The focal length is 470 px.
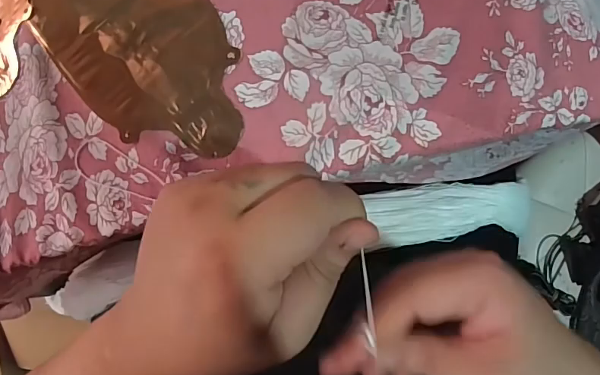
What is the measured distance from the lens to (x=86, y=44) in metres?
0.318

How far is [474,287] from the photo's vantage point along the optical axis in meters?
0.213

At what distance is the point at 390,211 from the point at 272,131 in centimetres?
22.1

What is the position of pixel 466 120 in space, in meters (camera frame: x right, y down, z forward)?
(0.119, -0.051, 0.320)

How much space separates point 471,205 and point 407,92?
0.225m

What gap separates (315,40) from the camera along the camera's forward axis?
0.322m

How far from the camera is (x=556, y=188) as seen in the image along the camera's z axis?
0.651 meters

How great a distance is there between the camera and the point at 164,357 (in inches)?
7.82

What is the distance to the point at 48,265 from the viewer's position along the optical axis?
431 mm

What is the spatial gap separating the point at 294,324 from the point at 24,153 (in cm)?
25.4

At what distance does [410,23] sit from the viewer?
32.4 cm

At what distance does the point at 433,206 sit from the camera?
49.1 cm

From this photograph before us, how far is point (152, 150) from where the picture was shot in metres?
0.312

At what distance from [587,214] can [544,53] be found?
0.453m

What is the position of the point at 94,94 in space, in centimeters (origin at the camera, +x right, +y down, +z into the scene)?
(-14.9, -7.2, 31.5)

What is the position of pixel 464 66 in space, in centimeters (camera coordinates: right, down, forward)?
(11.9, -9.2, 32.1)
